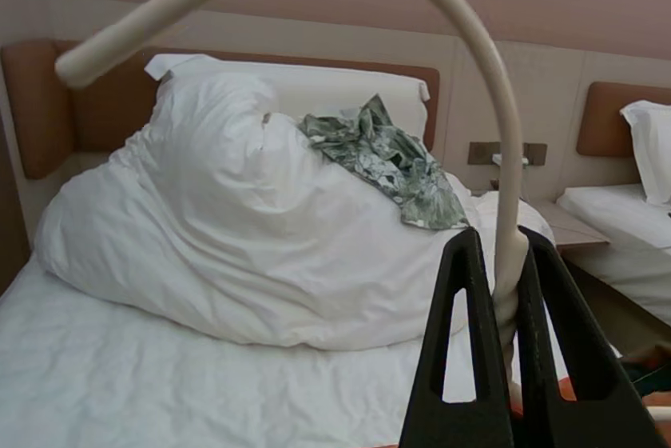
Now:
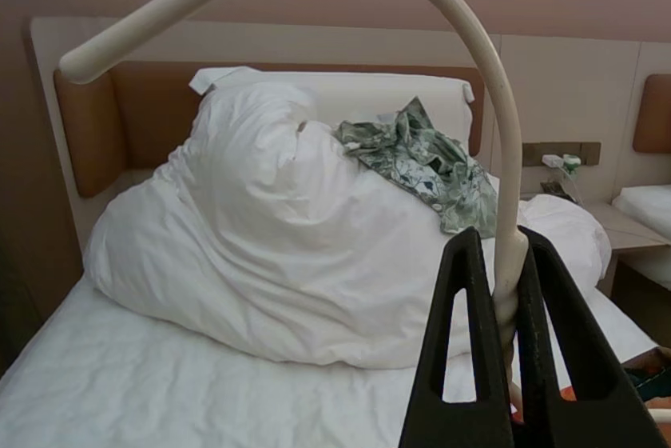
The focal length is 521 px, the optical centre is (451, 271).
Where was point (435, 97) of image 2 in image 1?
[394, 94]
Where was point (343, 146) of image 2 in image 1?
[308, 139]
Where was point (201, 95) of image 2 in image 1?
[158, 81]
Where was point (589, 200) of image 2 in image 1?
[535, 198]
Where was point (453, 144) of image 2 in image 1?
[412, 141]
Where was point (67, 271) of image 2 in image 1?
[14, 254]
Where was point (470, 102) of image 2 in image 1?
[425, 100]
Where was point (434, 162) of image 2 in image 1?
[396, 158]
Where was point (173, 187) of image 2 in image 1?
[133, 172]
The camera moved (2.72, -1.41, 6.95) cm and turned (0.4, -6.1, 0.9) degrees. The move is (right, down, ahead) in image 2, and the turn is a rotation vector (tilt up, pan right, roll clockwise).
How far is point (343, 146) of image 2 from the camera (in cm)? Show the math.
Match in image 1: (308, 139)
Lens distortion: small
With the camera's turn undone = (308, 139) rotated by (-0.4, 6.1, -0.9) degrees = (364, 148)
Disparity in x = 364 - 343 = 21 px
Pixels from centre = 364 - 451 = -87 px
Depth = (focal length * move right - pixels from centre * move ahead) / disparity = (521 * 2.72 - (-87) * 6.95) / 21 = (1417.12 - (-604.65)) / 21 = 2021.77 / 21 = 96.3 cm
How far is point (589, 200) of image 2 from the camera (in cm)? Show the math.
Match in image 1: (535, 198)
Lens distortion: small
With the camera's turn undone = (535, 198) rotated by (-0.4, 6.1, -0.9) degrees = (592, 198)
Disparity in x = 592 - 589 = 3 px, too small to triangulate
Estimated depth ~ 205.2 cm
